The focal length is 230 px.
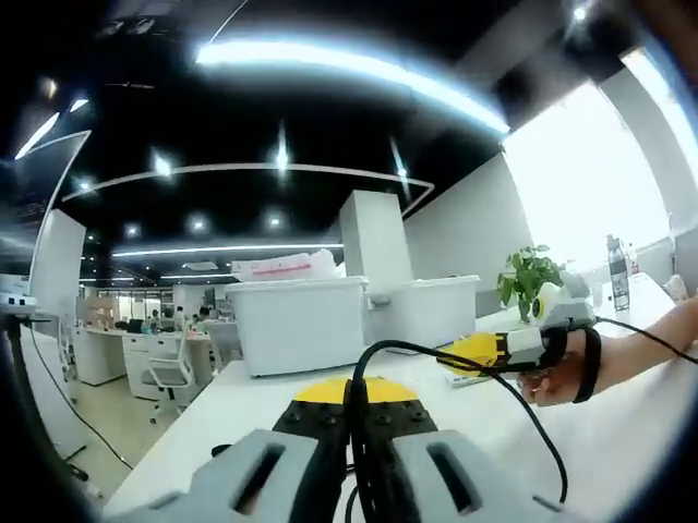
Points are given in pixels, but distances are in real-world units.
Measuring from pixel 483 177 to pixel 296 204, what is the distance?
3.043 meters

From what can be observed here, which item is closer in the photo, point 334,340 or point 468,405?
point 468,405

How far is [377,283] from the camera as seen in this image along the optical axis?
2941 mm

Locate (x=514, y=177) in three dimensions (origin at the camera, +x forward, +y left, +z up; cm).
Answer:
(220.3, -193.8, 109.1)

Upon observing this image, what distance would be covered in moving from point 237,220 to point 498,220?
171.51 inches

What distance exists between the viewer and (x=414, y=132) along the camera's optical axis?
7.893 feet

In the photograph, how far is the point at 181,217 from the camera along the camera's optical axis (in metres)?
3.320

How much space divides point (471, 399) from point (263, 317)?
1.757 ft

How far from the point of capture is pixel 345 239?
11.742 feet

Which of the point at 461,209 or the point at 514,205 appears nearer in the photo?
the point at 514,205

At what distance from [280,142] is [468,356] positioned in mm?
2907

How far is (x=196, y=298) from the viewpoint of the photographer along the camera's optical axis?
5237 mm

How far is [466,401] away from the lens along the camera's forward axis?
0.292m

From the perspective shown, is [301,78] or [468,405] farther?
[301,78]

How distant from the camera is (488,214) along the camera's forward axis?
267.3 cm

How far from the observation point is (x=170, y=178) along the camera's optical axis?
2360mm

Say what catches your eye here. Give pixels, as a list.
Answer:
- thin black data cable (458,359)

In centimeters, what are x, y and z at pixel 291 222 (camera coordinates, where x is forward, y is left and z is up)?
(438.3, 129.8, 84.4)
